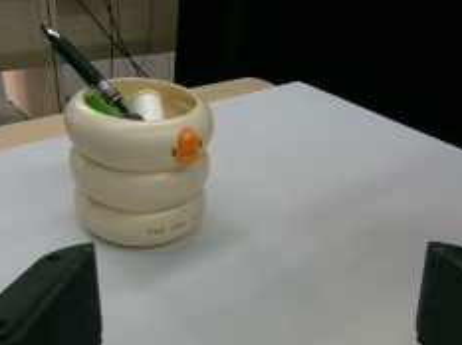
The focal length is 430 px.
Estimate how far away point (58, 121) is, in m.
0.53
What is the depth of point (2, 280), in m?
0.28
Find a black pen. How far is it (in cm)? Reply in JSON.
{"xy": [64, 48], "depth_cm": 29.6}
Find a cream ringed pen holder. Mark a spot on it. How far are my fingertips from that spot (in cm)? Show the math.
Where the fingertips would meet: pixel (262, 264), depth ~ 11.4 cm
Cream ringed pen holder: pixel (137, 159), depth ~ 27.1 cm
Ahead = object depth - fingertip depth = 27.1 - 11.4 = 15.7 cm
Right of the fingertips ~ -6.5 cm
Down from the fingertips ~ -5.6 cm
Total distance = sqrt(ahead**2 + right**2 + down**2) = sqrt(15.7**2 + (-6.5)**2 + (-5.6)**2) = 17.9 cm
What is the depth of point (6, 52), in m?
1.55
